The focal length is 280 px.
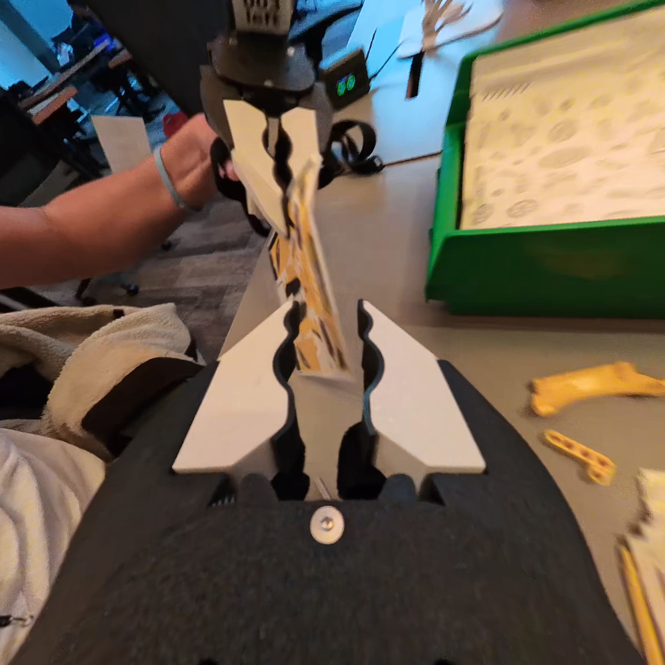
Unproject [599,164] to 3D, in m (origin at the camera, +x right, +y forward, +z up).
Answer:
(0.191, 0.200, 0.120)

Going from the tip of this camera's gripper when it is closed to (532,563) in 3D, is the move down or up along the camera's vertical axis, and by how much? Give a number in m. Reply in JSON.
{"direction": "down", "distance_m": 0.055}

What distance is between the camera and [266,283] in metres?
0.338

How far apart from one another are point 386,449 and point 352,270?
25.4 cm

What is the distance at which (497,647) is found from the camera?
1.47 inches

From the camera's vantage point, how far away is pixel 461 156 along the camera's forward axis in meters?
0.282

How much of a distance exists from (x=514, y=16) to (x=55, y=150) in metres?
2.018

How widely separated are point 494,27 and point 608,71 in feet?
1.228

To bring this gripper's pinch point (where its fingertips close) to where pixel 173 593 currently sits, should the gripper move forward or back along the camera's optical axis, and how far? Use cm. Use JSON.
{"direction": "back", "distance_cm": 11.0}

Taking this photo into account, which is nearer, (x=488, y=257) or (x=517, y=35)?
(x=488, y=257)

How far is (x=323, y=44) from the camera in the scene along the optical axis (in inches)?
109.55

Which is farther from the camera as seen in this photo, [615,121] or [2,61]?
[2,61]

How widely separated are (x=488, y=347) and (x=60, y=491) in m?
0.455

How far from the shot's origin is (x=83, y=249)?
0.326 m

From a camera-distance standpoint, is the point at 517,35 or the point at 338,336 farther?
the point at 517,35

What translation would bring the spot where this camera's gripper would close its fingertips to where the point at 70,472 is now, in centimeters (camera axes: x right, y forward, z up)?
(-31.6, 18.6, -18.5)

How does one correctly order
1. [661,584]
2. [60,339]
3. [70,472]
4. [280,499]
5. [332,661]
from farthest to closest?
[60,339] → [70,472] → [280,499] → [661,584] → [332,661]

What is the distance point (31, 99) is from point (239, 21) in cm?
422.1

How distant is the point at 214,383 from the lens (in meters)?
0.085

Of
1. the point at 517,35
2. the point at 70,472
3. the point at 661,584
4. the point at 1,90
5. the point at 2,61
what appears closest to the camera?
the point at 661,584

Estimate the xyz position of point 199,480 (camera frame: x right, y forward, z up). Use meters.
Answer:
(-0.029, 0.060, -0.032)

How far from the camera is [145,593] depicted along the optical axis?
0.138ft

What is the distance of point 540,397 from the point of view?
183mm

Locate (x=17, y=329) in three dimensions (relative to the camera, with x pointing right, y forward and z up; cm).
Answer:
(-45.5, 40.3, 0.4)

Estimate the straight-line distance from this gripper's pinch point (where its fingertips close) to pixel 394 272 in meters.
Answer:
0.152

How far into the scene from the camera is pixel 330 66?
44.9cm
